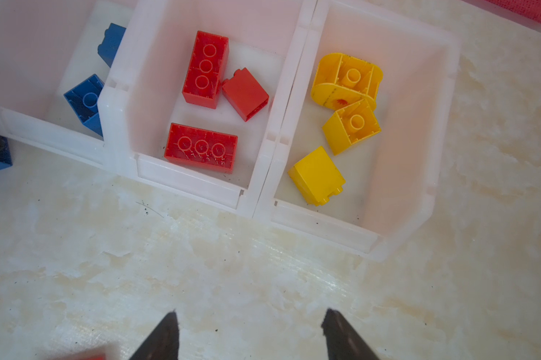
<question>What is the depth gap between the gripper fingertips and the glossy red square plastic brick at (203, 148), along the approach direction only in millimetres?</question>
<answer>around 165mm</answer>
<question>What is the depth gap between the gripper fingertips and the four-stud yellow brick at (351, 125), along the approach direction only in millimetres?</question>
<answer>around 155mm</answer>
<question>What is the depth gap between the gripper fingertips and the yellow lego at (314, 174), along the approach direction only in millimetres?</question>
<answer>around 138mm</answer>
